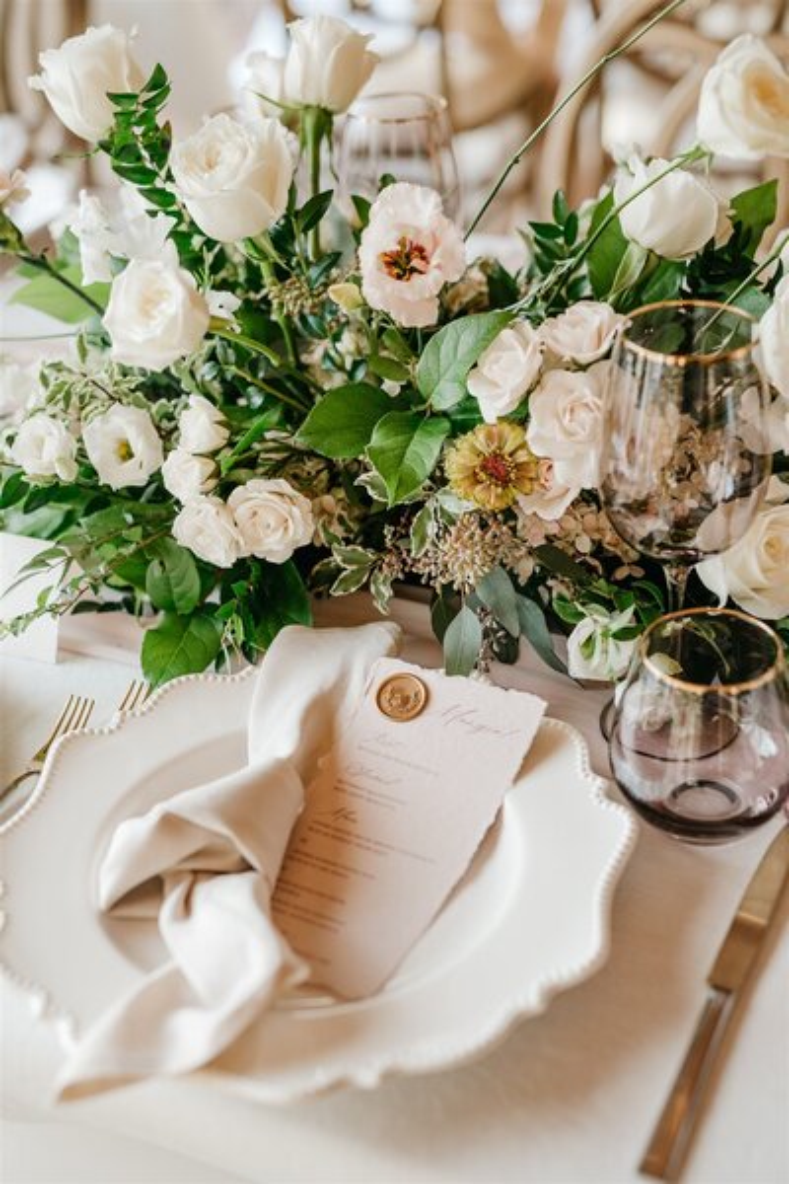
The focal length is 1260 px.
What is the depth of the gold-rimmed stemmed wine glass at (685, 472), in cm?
81.9
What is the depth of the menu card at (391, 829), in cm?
83.0
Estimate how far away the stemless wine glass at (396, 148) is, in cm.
148.3
